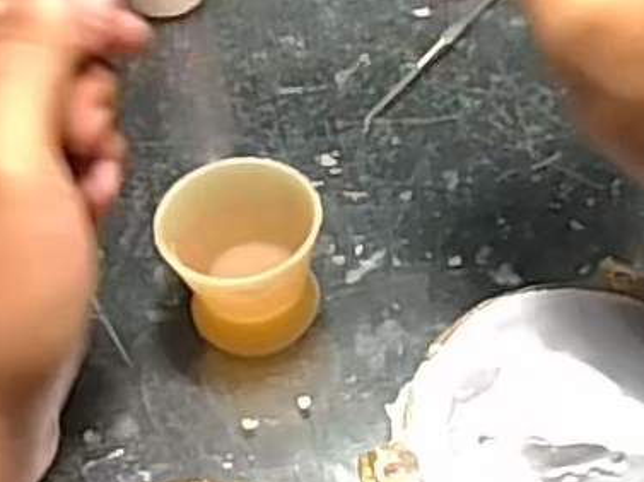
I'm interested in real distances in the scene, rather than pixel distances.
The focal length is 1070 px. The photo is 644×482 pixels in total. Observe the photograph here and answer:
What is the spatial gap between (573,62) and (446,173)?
0.520 feet

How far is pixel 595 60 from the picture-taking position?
0.254 metres

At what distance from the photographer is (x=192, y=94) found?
45.3cm

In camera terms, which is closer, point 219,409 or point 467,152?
point 219,409

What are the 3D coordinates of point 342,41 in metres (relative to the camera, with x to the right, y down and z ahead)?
(0.009, -0.086, 0.466)

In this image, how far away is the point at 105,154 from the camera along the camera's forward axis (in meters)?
0.293

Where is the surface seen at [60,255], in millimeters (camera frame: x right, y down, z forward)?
(-57, 3, 237)

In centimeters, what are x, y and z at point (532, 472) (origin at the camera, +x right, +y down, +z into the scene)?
(6.2, 6.8, 30.7)

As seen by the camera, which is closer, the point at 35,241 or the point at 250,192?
the point at 35,241

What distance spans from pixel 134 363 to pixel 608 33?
0.200 meters

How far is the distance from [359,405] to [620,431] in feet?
0.289

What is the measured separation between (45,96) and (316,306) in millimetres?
152

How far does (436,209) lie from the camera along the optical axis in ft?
1.321

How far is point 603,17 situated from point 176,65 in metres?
0.251

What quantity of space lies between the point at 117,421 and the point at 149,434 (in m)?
0.012

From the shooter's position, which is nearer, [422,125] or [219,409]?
[219,409]

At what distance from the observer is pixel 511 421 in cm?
31.8

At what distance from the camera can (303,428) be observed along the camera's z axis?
348mm

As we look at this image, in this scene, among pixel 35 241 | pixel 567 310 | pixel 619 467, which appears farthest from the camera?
pixel 567 310

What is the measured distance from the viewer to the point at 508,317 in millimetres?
333

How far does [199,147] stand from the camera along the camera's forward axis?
1.420ft

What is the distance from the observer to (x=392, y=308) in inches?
14.73

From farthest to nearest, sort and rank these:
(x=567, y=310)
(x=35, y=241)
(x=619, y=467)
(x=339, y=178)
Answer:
(x=339, y=178) → (x=567, y=310) → (x=619, y=467) → (x=35, y=241)
